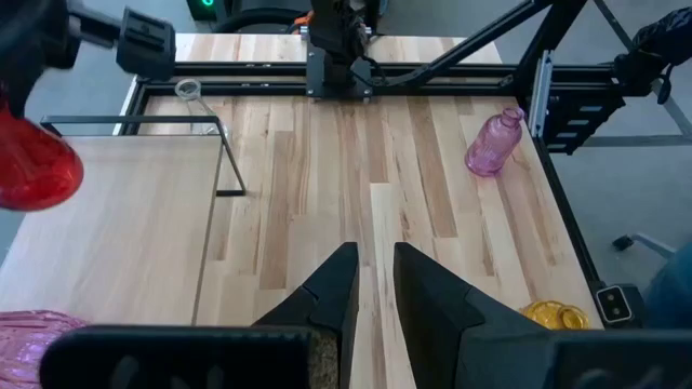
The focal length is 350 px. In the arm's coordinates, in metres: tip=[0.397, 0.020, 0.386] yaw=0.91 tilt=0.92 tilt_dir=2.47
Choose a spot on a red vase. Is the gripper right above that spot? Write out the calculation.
Red vase: at (41, 169)
Going straight down, the gripper lands at: (352, 380)
Error right in the picture ≈ -0.249 m
Error up in the picture ≈ 0.123 m
Picture right, in the arm's axes = (cos(yaw), sin(yaw)) = (cos(0.91), sin(0.91)) = (0.614, 0.790)
Picture up, in the arm's axes = (-sin(yaw), cos(yaw)) = (-0.790, 0.614)
Move = error right × picture right + error up × picture up = -0.249 × (0.614, 0.790) + 0.123 × (-0.790, 0.614) = (-0.250, -0.121) m
Goal = tip + move = (0.397, 0.020) + (-0.250, -0.121) = (0.147, -0.101) m
Length of the move = √((-0.250)² + (-0.121)²) = 0.278 m
Lined up (within 0.02 m)? 0.278 ≥ 0.02, so no
